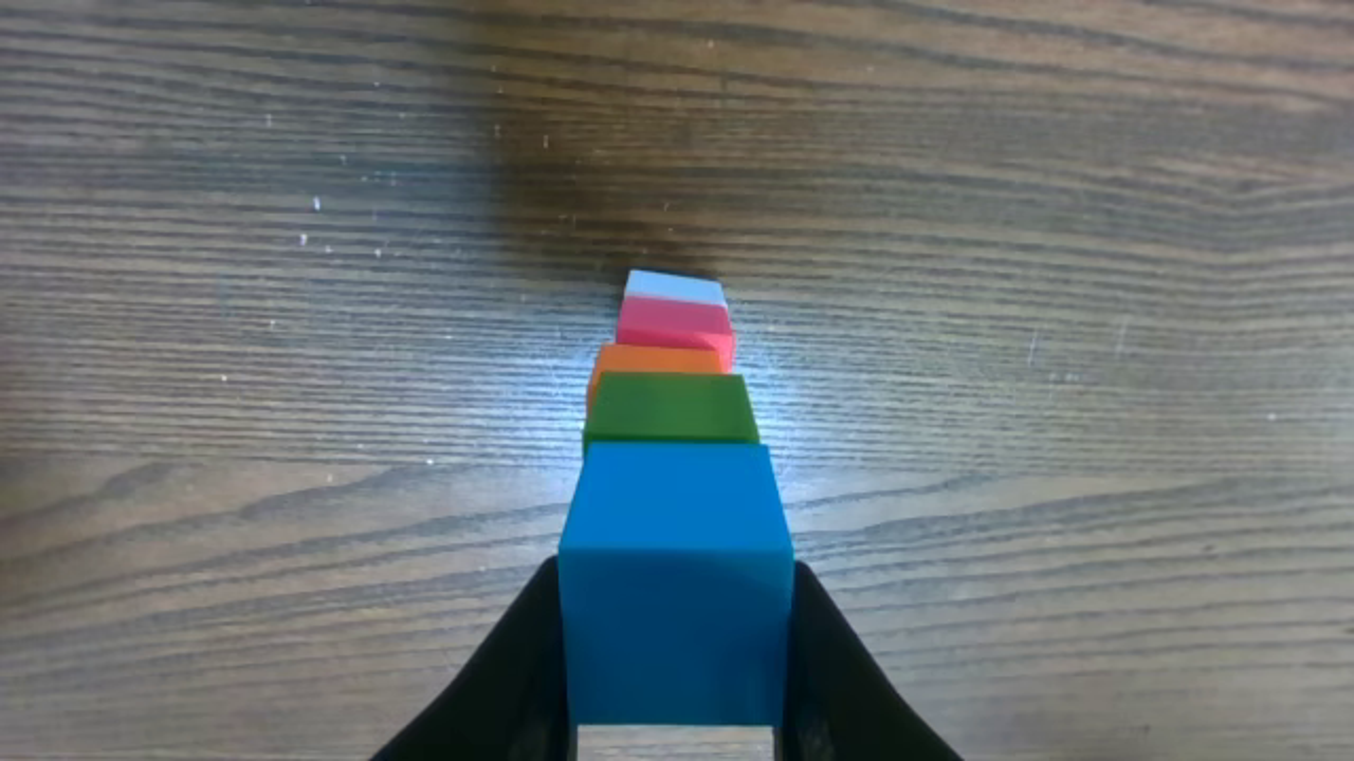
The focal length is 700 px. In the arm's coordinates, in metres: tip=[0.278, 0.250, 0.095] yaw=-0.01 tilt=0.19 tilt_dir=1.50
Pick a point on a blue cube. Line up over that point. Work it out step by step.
Blue cube: at (678, 554)
Spot straight below the gripper: (676, 600)
Gap right in the picture ≈ 0.000 m
Gap up in the picture ≈ 0.019 m
Picture right, in the arm's axes = (cos(yaw), sin(yaw)) = (cos(-0.01), sin(-0.01)) = (1.000, -0.010)
Picture up, in the arm's axes = (-sin(yaw), cos(yaw)) = (0.010, 1.000)
Move = gap right × picture right + gap up × picture up = 0.000 × (1.000, -0.010) + 0.019 × (0.010, 1.000) = (0.000, 0.019) m
New position = tip + move = (0.278, 0.250) + (0.000, 0.019) = (0.278, 0.269) m
Distance to move = √(0.000² + 0.019²) = 0.019 m
Lined up before the move (within 0.02 m)? 0.019 < 0.02, so yes
